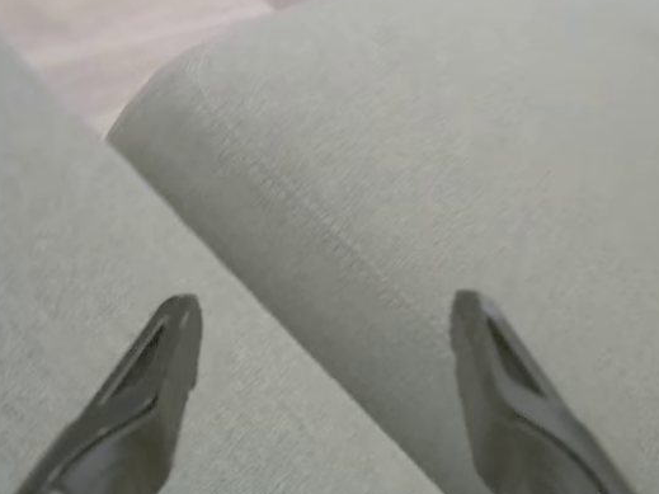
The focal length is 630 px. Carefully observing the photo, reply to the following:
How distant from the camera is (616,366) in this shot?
0.419 metres

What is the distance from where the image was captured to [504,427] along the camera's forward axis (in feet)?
0.269

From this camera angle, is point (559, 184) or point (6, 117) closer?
point (6, 117)

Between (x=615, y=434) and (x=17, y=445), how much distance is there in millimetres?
341

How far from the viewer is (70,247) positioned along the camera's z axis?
0.266m

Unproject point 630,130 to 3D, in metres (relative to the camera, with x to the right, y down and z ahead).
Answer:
(0.293, -0.114, 0.619)

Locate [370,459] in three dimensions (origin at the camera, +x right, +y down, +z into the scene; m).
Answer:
(0.018, 0.093, 0.274)

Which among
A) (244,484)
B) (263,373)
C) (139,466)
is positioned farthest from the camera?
(263,373)

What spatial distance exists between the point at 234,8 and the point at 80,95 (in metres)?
0.388

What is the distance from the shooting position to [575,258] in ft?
1.504

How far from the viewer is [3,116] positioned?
11.57 inches

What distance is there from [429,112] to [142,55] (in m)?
0.582

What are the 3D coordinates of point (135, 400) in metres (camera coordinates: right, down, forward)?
(-0.027, 0.021, 0.084)

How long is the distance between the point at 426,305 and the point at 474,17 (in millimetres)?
366

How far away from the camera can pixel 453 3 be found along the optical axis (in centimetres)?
64.2

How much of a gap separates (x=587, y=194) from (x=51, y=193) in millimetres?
406

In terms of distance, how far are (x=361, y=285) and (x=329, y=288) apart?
0.021 meters

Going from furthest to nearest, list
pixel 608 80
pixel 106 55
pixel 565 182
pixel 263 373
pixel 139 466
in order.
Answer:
pixel 106 55, pixel 608 80, pixel 565 182, pixel 263 373, pixel 139 466

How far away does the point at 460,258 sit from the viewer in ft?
1.368

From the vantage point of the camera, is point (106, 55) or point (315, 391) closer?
point (315, 391)

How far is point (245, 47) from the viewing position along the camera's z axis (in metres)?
0.470

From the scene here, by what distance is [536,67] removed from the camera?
0.612 m

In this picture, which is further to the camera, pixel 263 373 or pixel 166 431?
pixel 263 373
